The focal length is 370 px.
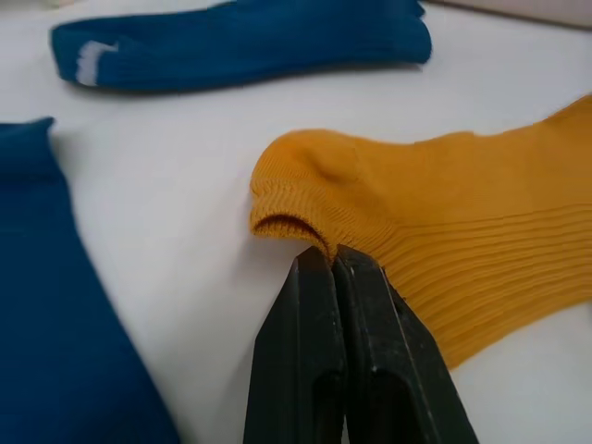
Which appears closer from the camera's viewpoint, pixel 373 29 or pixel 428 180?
pixel 428 180

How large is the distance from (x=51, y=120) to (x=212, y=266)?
0.321 ft

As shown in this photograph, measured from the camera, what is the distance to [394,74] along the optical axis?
0.201 metres

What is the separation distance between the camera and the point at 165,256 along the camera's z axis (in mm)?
117

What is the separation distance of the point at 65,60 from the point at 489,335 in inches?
8.45

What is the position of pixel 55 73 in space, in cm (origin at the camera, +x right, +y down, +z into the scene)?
(-13.7, -8.4, 20.5)

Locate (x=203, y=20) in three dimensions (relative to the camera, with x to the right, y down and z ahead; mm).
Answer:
(-50, -108, 194)

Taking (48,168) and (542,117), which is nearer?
(48,168)

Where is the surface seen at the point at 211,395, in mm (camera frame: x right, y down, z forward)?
(-22, 45, 94)

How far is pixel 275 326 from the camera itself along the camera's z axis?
0.067 metres

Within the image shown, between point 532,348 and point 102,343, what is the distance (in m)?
0.118

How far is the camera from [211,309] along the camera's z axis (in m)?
0.106

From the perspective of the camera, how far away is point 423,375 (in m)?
0.057

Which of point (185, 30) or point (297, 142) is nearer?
point (297, 142)

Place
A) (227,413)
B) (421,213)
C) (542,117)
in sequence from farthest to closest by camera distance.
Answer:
(542,117), (421,213), (227,413)

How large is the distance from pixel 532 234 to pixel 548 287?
0.019 meters

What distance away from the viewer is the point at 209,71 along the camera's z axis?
18.3 cm

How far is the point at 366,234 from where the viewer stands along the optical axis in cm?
11.4

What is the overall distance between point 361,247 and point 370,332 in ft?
0.166

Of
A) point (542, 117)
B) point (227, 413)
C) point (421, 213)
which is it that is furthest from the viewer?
point (542, 117)

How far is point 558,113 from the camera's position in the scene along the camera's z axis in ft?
0.560

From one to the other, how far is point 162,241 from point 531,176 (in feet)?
0.456

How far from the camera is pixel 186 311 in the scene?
106 millimetres
